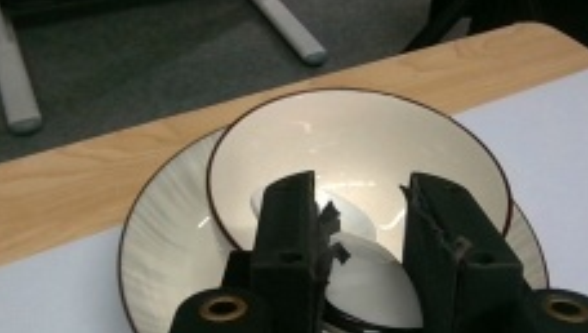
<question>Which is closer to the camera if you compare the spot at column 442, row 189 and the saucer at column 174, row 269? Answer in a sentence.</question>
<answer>In the comparison between the spot at column 442, row 189 and the saucer at column 174, row 269, the closer to the camera is the spot at column 442, row 189.</answer>
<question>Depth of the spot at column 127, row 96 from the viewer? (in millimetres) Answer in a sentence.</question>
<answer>The distance between the lens and the spot at column 127, row 96 is 1430 millimetres.</answer>
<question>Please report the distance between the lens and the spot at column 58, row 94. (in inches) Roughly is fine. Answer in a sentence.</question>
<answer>The distance from the camera to the spot at column 58, row 94 is 56 inches.</answer>
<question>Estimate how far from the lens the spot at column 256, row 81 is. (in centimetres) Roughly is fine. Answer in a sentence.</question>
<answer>In this image, the depth of the spot at column 256, row 81 is roughly 151 centimetres.</answer>
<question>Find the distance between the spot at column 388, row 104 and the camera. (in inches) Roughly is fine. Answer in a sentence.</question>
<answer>The estimated depth of the spot at column 388, row 104 from the camera is 10 inches.</answer>
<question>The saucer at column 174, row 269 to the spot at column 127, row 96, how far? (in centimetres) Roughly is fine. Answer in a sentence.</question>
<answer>Between the saucer at column 174, row 269 and the spot at column 127, row 96, the distance is 126 centimetres.</answer>
